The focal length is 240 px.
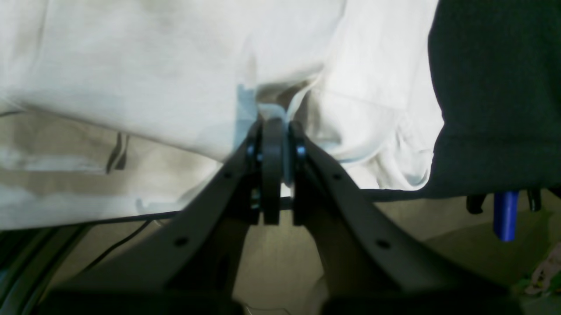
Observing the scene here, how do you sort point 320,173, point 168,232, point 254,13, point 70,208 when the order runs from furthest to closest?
point 70,208 → point 254,13 → point 320,173 → point 168,232

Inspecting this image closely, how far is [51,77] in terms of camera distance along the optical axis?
0.352 feet

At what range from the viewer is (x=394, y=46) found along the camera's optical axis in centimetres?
12.7

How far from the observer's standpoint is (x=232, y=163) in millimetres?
88

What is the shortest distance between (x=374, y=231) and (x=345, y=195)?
15mm

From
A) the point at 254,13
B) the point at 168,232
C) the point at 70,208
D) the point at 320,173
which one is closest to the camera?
the point at 168,232

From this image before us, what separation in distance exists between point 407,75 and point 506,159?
0.13 metres

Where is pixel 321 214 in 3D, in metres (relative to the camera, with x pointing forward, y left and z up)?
(0.083, -0.014, -0.020)

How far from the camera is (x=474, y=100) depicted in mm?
164

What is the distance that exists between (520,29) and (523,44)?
0.035 feet

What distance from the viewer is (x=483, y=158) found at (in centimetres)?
18.7

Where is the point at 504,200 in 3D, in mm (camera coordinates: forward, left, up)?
(289, -272, -52)

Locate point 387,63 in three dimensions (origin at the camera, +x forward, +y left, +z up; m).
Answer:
(0.126, -0.056, 0.050)

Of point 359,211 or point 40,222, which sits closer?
point 359,211

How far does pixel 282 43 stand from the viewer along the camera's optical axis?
4.57 inches

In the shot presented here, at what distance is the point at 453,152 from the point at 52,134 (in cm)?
26.9

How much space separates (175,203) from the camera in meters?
0.17

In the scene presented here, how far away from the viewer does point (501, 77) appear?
158mm

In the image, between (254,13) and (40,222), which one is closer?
(254,13)

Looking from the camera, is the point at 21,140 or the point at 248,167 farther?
the point at 21,140

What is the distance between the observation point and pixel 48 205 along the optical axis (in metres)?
0.16

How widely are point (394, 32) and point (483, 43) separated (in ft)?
0.22
